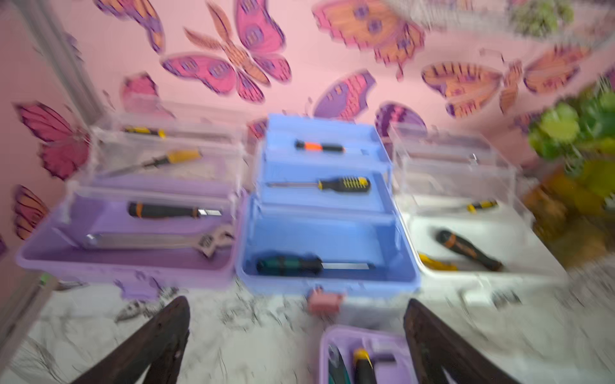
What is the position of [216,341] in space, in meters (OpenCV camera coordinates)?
(-0.113, 0.197, 0.296)

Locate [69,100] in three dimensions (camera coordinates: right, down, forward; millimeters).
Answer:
(-449, -161, 421)

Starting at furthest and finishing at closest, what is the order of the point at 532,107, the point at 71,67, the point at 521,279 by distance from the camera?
the point at 532,107
the point at 71,67
the point at 521,279

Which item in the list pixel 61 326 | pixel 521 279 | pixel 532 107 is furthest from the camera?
pixel 532 107

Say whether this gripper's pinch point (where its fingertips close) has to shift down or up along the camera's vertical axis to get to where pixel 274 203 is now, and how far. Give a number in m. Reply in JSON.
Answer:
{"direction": "up", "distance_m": 0.026}

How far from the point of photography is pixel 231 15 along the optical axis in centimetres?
38.5

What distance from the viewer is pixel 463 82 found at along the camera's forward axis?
1.585 feet

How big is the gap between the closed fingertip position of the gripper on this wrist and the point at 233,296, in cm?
28.2

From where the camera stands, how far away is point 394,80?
0.47m

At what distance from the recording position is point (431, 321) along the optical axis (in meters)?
0.08

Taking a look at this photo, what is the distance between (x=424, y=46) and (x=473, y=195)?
29.6 centimetres

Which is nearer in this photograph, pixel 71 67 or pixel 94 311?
pixel 94 311

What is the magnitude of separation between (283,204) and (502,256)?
0.47 meters

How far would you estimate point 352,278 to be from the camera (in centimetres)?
37.5

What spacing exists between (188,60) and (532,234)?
73.8 centimetres

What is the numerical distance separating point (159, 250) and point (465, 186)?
0.59 metres

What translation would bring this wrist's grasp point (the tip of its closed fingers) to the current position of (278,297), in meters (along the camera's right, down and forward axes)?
(-0.033, 0.112, 0.248)

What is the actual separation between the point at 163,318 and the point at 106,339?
0.32 metres

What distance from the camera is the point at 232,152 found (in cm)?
40.1

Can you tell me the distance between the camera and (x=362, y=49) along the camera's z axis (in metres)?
0.43

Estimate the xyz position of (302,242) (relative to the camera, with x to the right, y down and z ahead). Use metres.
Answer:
(0.006, 0.096, 0.407)

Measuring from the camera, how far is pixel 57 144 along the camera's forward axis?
1.358ft

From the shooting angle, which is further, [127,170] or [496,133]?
[496,133]

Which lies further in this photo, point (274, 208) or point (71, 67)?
point (71, 67)

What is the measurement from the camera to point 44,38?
0.37 metres

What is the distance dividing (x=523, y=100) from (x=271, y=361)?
74.8cm

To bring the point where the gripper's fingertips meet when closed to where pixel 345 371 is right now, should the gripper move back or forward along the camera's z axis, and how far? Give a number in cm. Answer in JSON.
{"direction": "forward", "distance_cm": 19.2}
